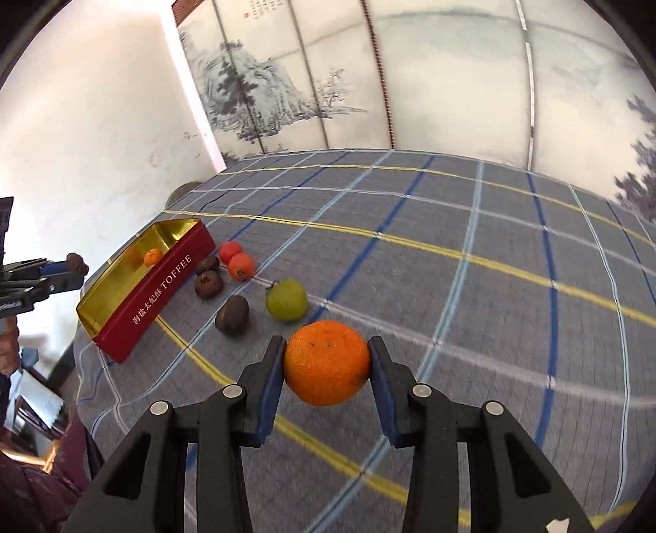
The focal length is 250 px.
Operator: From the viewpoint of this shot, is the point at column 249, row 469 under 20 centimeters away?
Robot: yes
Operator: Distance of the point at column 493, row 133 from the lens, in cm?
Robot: The point at column 493, row 133 appears at a camera distance of 56.6 centimeters.
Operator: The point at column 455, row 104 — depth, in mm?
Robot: In camera coordinates, the point at column 455, row 104 has a depth of 574 millimeters.
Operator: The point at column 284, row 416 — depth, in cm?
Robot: The range from the camera to the point at column 284, row 416 is 16.0 centimeters.
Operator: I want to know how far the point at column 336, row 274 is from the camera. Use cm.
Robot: The depth of the point at column 336, row 274 is 25.7 centimeters.
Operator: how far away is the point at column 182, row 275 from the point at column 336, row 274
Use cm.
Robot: Measured in 3D, the distance from the point at column 336, row 274 to the point at column 182, row 275 is 21.6 centimeters.
